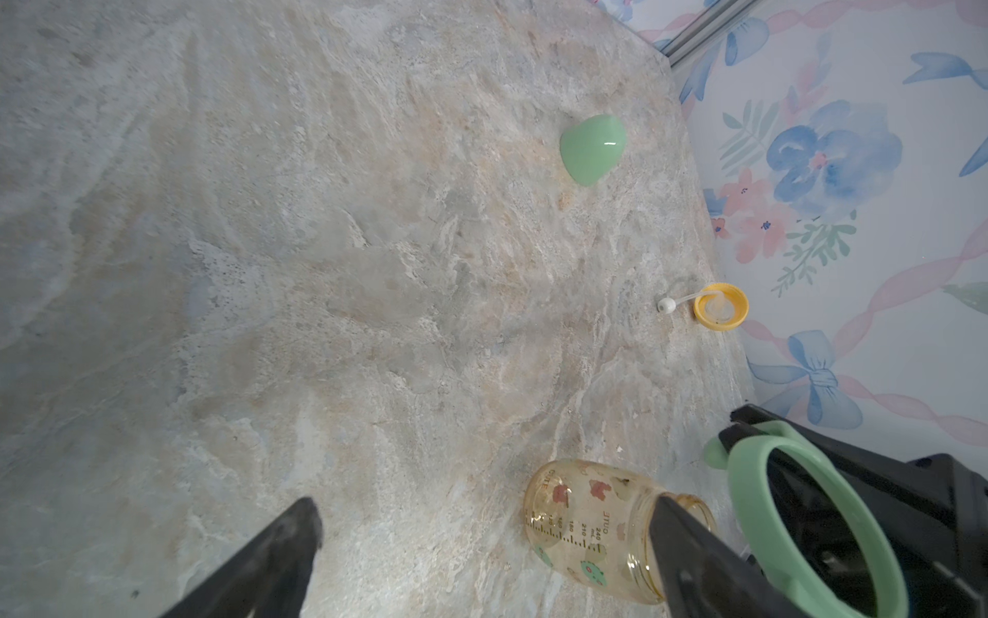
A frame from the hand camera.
| fingertip-to-jar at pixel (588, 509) distance (inches) | 5 |
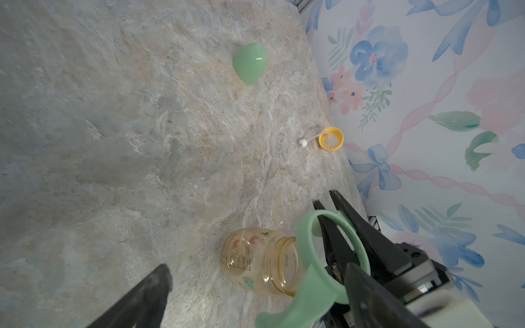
| fingertip-to-jar distance (inches) | 4 |
